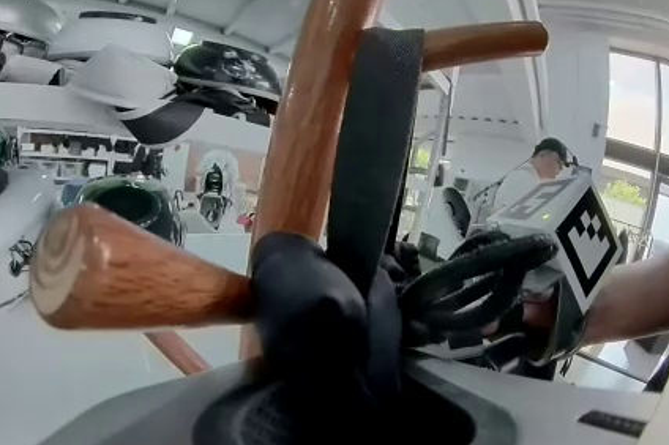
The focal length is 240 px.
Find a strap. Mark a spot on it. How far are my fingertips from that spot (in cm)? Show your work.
Where the fingertips would meet: pixel (370, 342), depth ≈ 11.0 cm
Strap: pixel (374, 139), depth ≈ 8.6 cm
Forward = object depth − fingertip depth = 8.6 − 11.0 = -2.4 cm
Right of the fingertips ≈ 0.0 cm
Down from the fingertips ≈ -8.9 cm
Straight-line distance = √(forward² + right² + down²) = √((-2.4)² + 0.0² + (-8.9)²) = 9.2 cm
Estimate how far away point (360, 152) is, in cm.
8.7
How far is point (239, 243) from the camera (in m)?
1.017
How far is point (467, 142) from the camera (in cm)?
386.2
